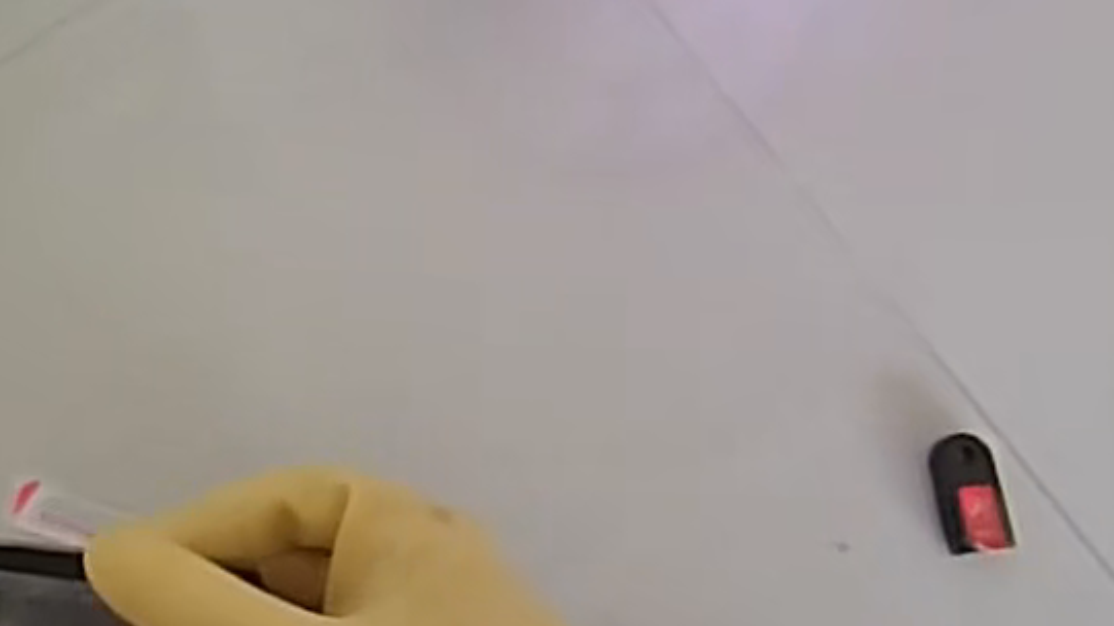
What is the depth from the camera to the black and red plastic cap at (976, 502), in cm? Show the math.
Opposite edges: (953, 433), (985, 556)
Real span parallel to the image plane ≈ 5.6 cm
Span in pixels = sqrt((985 - 953)^2 + (556 - 433)^2) = 127 px
Focal length ≈ 1360 px
Distance = focal length * real span / span in pixels = 1360 * 5.6 / 127 = 60.0 cm
